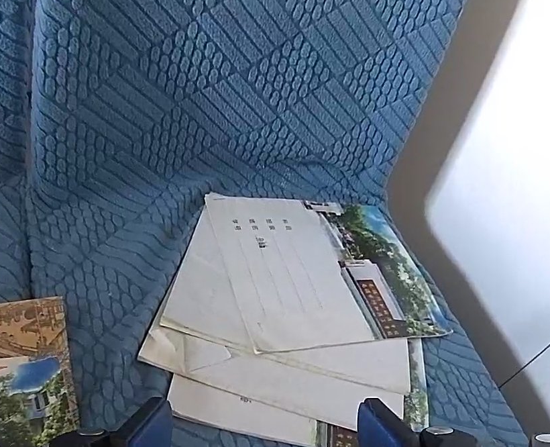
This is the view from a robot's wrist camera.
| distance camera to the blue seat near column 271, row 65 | 0.42 metres |
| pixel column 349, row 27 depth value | 0.42 metres |
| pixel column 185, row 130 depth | 0.45 metres |
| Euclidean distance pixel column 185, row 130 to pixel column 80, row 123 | 0.10 metres |
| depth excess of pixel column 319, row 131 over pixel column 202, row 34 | 0.10 metres |
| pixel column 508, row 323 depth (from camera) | 0.52 metres |
